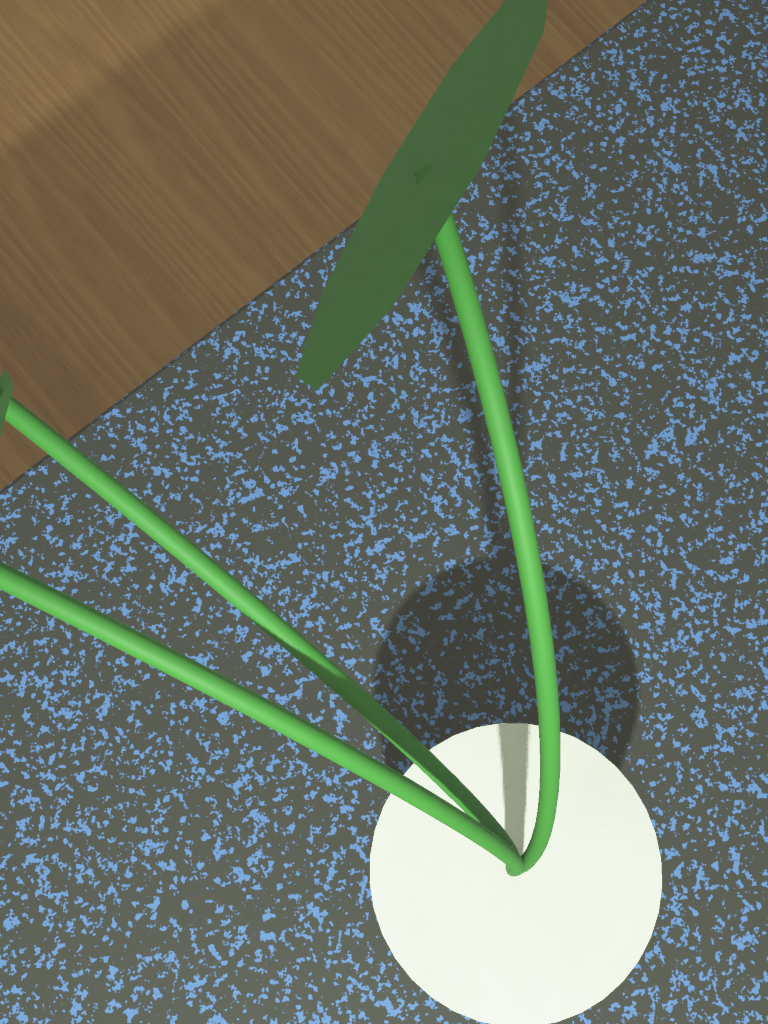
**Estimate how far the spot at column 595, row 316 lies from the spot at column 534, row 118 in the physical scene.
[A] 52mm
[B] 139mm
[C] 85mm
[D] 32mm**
C

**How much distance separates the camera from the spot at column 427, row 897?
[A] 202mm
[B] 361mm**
B

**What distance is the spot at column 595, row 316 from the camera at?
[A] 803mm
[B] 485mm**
B

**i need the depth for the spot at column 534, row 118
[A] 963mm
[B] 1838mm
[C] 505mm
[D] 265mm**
C

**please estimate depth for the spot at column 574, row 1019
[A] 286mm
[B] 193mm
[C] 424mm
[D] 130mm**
C

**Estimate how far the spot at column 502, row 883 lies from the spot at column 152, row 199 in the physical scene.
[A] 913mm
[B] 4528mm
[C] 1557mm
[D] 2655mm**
A

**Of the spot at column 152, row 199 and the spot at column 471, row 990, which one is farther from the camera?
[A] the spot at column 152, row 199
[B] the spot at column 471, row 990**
A

